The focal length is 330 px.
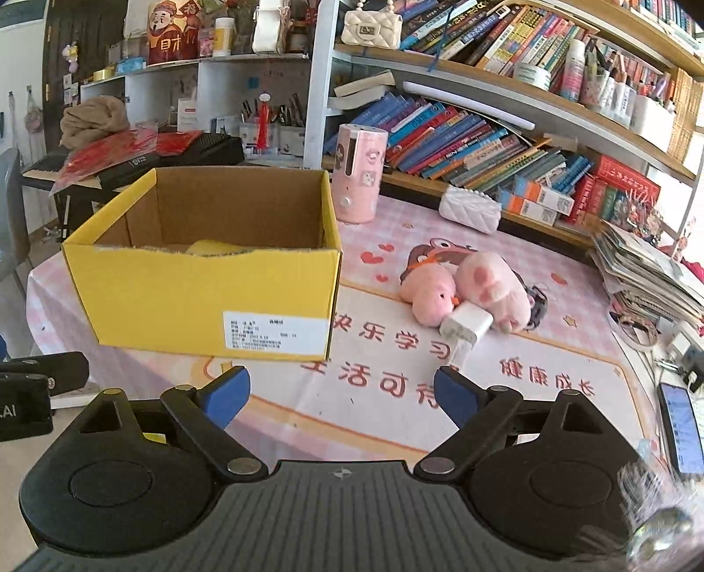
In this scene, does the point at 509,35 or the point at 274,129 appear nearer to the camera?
the point at 509,35

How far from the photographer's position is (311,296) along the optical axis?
0.820 ft

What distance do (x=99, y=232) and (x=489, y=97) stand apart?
32.43 inches

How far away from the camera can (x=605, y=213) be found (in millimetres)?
626

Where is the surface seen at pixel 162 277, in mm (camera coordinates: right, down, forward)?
(-137, -11, 225)

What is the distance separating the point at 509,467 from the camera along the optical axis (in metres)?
0.050

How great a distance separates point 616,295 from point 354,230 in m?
0.514

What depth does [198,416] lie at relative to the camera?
72 mm

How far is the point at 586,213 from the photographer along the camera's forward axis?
2.101ft

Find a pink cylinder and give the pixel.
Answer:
[358,172]

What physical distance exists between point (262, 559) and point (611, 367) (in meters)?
0.484

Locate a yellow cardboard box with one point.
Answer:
[206,299]

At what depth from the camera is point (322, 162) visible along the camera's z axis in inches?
28.78

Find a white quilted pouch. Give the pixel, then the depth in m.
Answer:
(471, 208), 0.580 m

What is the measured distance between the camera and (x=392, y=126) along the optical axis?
0.690 m

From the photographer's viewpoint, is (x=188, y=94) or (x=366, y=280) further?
(x=188, y=94)

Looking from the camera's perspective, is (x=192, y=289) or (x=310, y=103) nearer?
(x=192, y=289)

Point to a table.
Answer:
(550, 351)

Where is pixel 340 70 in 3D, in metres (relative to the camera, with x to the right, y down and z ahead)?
(0.000, -0.546, 0.676)

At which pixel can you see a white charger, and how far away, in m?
(465, 325), 0.324 m

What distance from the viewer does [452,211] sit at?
0.600 m

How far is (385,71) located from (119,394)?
2.552 feet
